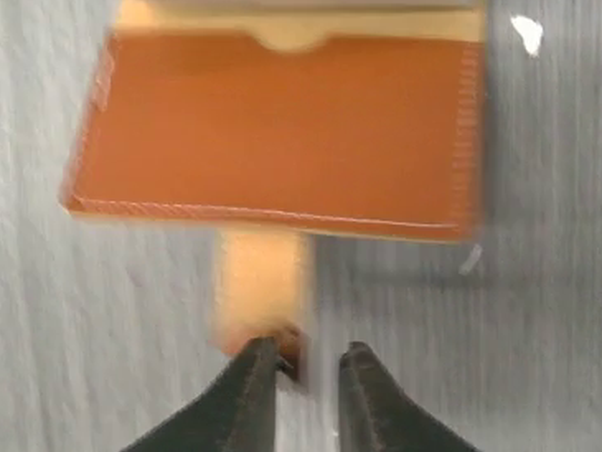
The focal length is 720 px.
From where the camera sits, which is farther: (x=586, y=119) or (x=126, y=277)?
(x=126, y=277)

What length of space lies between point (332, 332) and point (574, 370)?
0.240 ft

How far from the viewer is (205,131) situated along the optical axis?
17.7cm

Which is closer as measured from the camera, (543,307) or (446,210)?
(446,210)

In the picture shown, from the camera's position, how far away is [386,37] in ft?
0.586

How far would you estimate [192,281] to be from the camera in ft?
0.746

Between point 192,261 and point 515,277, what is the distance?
99 millimetres

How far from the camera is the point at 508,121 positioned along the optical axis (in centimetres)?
20.1

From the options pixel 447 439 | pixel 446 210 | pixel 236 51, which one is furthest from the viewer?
pixel 236 51

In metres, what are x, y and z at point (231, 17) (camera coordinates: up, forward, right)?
(0.053, 0.186, -0.017)

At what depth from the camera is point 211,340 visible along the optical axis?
229 millimetres

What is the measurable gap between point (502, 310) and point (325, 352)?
0.181 feet

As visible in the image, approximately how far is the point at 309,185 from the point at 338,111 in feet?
0.068

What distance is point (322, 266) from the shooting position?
0.715ft

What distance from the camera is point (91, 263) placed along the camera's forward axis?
234 mm

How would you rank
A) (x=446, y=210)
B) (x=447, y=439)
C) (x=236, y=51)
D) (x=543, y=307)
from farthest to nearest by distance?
(x=543, y=307)
(x=236, y=51)
(x=446, y=210)
(x=447, y=439)

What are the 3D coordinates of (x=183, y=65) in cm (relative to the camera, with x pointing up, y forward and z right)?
(4.1, 18.5, -3.0)

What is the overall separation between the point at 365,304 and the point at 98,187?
0.285ft

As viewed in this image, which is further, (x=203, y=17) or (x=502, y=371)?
(x=502, y=371)

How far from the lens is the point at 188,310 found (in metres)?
0.229

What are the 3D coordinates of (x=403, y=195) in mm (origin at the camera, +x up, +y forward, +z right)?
(7, 161, 23)

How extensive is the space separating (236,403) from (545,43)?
0.142 meters

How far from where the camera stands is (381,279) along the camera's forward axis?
0.704 feet
